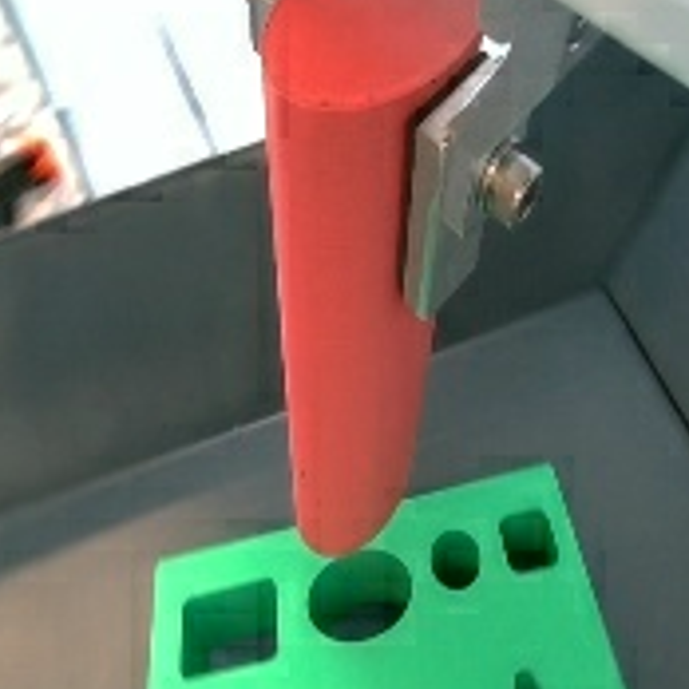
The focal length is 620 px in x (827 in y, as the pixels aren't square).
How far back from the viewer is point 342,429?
0.180 m

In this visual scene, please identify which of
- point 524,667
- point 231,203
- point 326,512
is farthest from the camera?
point 231,203

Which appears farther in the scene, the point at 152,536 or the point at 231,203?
the point at 152,536

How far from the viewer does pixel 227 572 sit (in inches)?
13.61

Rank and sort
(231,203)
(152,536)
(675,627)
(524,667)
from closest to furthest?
(524,667)
(675,627)
(231,203)
(152,536)

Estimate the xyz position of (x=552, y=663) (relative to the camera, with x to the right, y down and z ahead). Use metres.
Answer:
(0.100, 0.114, 0.297)

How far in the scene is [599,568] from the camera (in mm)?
368

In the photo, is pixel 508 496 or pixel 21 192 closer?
pixel 508 496

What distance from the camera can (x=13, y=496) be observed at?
444 millimetres

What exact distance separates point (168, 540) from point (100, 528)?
0.173 ft

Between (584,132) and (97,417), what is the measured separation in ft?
1.210

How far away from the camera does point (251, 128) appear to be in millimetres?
446

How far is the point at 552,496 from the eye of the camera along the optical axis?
13.41 inches

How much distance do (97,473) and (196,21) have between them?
0.820 feet

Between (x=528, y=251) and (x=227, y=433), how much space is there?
0.796 feet

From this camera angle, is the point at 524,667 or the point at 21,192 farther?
the point at 21,192

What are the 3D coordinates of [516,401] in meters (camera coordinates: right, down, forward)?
(0.121, 0.030, 0.436)

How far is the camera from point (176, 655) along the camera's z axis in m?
0.326

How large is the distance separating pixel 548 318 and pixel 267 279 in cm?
21.4

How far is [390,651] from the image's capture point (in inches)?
12.24

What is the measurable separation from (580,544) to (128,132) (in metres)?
0.360

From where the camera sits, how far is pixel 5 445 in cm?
42.7

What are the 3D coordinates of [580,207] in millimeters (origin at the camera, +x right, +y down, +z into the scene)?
(169, -74, 443)
